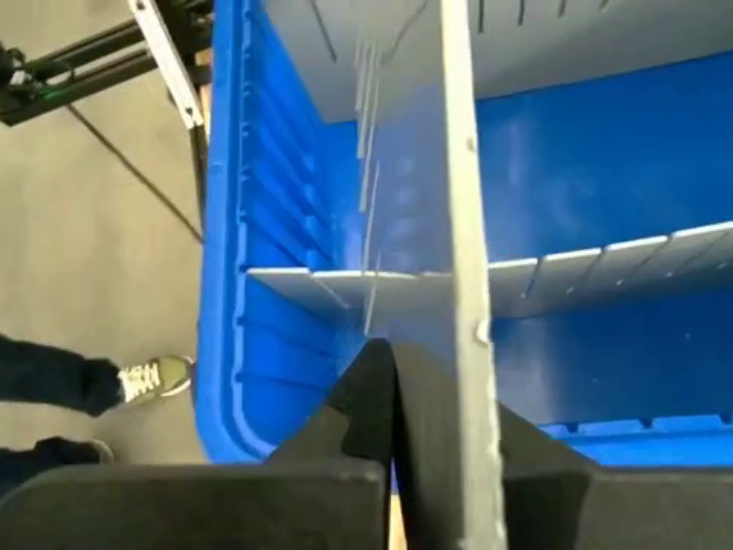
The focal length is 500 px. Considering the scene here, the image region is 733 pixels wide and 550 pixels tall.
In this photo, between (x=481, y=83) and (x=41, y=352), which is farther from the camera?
(x=41, y=352)

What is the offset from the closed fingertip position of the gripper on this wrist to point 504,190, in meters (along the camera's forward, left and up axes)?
(0.318, -0.112, 0.091)

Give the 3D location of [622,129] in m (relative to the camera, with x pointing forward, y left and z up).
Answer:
(0.419, -0.215, 0.123)

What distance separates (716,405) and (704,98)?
0.821ft

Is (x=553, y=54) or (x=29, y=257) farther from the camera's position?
(x=29, y=257)

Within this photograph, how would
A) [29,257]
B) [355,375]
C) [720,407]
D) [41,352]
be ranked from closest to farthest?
1. [355,375]
2. [720,407]
3. [41,352]
4. [29,257]

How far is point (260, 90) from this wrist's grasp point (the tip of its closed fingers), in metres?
0.29

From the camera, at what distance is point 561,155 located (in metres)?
0.43

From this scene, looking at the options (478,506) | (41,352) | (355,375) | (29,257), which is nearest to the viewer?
(478,506)

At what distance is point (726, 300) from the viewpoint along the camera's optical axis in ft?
1.19

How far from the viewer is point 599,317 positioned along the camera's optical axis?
37.4 cm

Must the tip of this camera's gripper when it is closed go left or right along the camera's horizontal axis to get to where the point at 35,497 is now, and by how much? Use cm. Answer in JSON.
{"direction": "left", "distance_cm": 3.0}

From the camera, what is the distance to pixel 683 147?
0.40 meters

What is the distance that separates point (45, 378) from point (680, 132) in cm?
115.9

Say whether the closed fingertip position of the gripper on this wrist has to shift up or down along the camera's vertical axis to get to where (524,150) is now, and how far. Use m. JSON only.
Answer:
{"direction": "up", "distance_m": 0.127}

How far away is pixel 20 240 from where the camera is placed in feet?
4.92

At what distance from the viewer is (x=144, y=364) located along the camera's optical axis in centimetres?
126.0

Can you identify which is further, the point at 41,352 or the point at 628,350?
the point at 41,352

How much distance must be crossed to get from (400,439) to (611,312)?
1.110ft

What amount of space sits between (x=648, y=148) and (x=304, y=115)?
29.0cm

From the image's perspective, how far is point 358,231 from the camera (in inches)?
17.35

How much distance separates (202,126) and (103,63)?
179 mm

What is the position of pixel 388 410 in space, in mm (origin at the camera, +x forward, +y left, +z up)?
(72, -3, -20)

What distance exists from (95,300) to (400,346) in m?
1.52

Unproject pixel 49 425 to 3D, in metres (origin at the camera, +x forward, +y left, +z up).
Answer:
(1.330, 0.886, -0.420)

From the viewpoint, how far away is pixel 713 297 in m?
0.36

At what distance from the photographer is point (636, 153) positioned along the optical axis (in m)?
0.41
